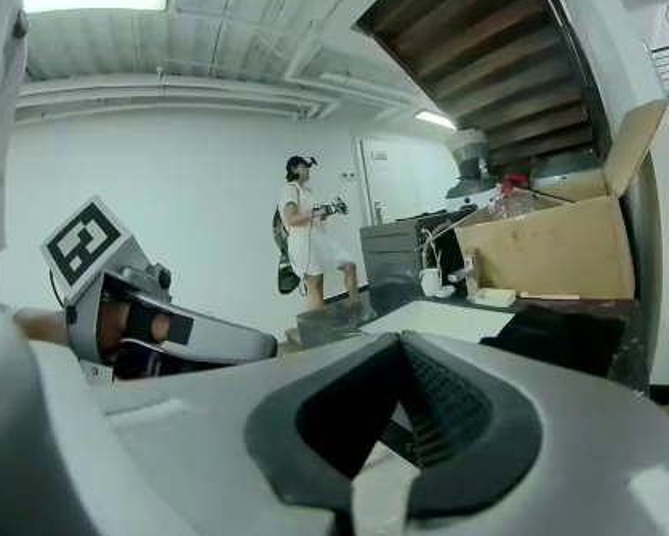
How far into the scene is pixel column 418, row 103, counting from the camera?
approximately 8.4 feet
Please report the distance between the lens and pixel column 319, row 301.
approximately 7.5 feet
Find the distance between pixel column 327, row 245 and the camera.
approximately 7.3 feet
